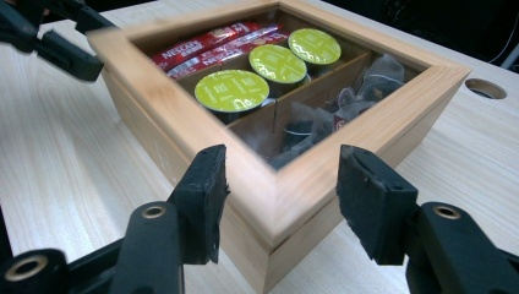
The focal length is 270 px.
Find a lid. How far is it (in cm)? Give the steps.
Location: (231, 91)
Opposite edges: (195, 91), (268, 91)
Span in pixels = 268 - 195 = 73 px
Actual span: about 5.3 cm
Distance from the camera = focal length * actual span / span in pixels = 270 * 5.3 / 73 = 19.6 cm
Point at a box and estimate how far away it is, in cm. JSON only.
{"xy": [282, 214], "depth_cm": 11.7}
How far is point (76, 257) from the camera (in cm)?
18.5
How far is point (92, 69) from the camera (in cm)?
20.4
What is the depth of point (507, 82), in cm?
37.6
